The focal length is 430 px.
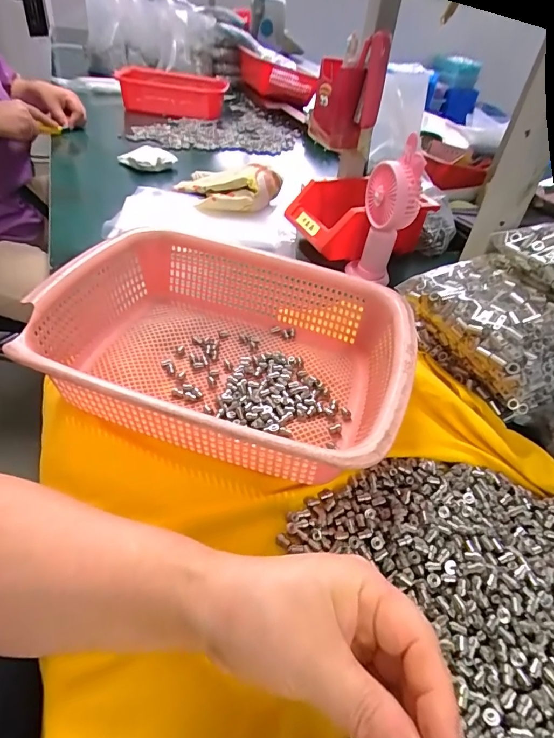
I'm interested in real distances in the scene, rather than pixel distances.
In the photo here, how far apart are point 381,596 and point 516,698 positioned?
128 mm

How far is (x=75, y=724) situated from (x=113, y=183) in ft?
3.075

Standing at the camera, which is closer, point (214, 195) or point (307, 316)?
point (307, 316)

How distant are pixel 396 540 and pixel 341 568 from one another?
0.380ft

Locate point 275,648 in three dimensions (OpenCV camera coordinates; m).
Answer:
(-0.001, 0.111, 0.172)

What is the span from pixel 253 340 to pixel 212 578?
0.883 feet

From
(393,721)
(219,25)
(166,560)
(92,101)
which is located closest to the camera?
(393,721)

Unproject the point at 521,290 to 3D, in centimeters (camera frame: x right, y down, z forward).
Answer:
(22.3, -7.1, 39.3)

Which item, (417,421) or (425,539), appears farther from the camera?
(417,421)

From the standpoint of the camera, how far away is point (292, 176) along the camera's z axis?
1.130 m

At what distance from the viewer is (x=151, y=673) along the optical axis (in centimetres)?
23.3

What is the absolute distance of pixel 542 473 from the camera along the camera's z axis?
34.3 cm

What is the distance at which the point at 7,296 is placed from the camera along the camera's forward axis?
2.897ft

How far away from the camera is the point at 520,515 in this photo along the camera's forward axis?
0.318 metres

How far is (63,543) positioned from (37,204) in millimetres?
1050

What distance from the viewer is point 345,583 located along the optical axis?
7.41 inches

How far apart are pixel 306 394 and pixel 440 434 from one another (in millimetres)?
121

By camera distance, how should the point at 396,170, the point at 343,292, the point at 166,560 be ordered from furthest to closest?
1. the point at 396,170
2. the point at 343,292
3. the point at 166,560

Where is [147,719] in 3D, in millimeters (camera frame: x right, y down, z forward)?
(-66, 178, 218)

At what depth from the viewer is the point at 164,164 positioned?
2.681 ft

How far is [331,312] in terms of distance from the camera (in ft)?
1.421

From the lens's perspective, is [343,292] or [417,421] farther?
[343,292]

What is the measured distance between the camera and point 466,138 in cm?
86.8
